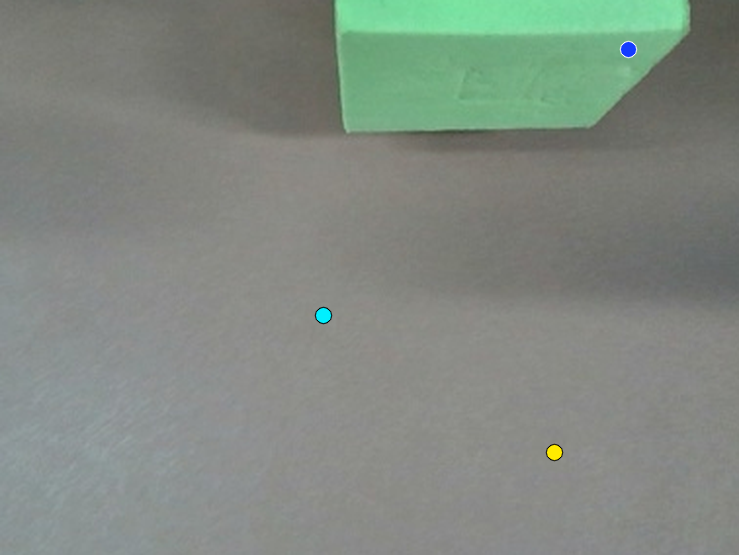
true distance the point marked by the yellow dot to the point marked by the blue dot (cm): 11.0
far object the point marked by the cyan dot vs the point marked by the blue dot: point marked by the cyan dot
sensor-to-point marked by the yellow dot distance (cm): 19.7
